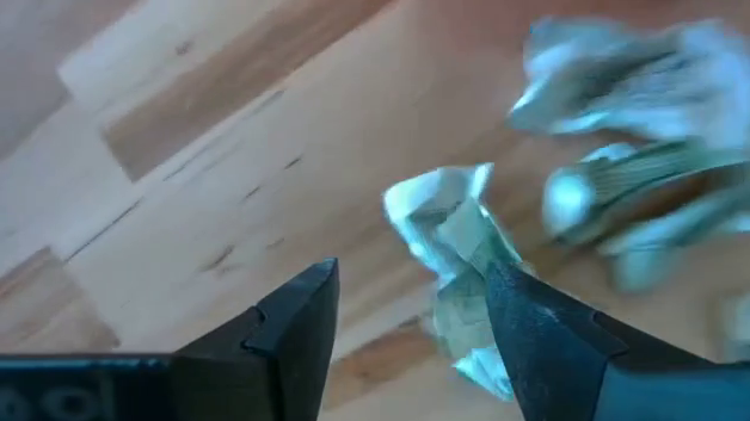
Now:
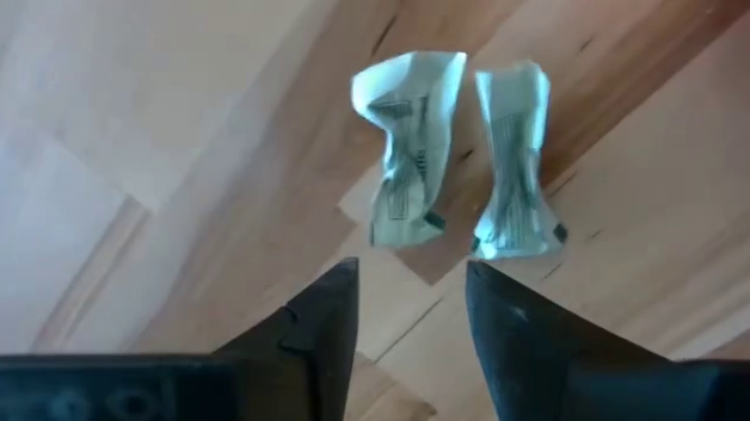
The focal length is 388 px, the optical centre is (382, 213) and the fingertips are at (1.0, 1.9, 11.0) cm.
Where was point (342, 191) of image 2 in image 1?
[62, 54]
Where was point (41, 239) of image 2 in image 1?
out of view
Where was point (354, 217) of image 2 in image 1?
[69, 86]
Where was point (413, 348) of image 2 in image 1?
[106, 254]
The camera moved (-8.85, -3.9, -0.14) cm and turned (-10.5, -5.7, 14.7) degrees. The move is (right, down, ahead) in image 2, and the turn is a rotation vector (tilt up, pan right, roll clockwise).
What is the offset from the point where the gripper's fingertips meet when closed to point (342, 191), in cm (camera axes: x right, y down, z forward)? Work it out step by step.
In image 1: (62, 54)
Lens distortion: small
Corrected for the turn = (62, 54) rotated by (10.5, 5.7, -14.7) degrees = (64, 66)
Parallax in x = 64 − 342 = -278 px
Pixels from centre = 64 − 382 = -318 px
Depth = (focal length × move right − pixels from centre × move ahead) / parallax = (388 × (-8.85) − (-318) × (-0.14)) / (-278) = (-3433.8 − 44.52) / (-278) = -3478.32 / (-278) = 12.5 cm
Right of the camera = (x − centre x) × depth / focal length = (342 − 382) × 12.5 / 388 = -1.3 cm
Down from the camera = (y − centre y) × depth / focal length = (191 − 213) × 12.5 / 388 = -0.7 cm
From the fingertips = (right, down, depth) − fingertips = (-1.3, -0.7, 12.5) − (1.0, 1.9, 11.0) = (-2.3, -2.6, 1.5) cm
Would closing now pinch that exact spot? no
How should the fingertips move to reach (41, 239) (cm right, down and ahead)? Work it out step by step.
In image 1: out of view, so can't triangulate
Depth ≈ 13.9 cm
Right of the camera ≈ -12.4 cm
Down from the camera ≈ 0.9 cm
From the fingertips = (right, down, depth) − fingertips = (-12.4, 0.9, 13.9) − (1.0, 1.9, 11.0) = (-13.4, -1.0, 2.9) cm
Would closing now pinch that exact spot? no
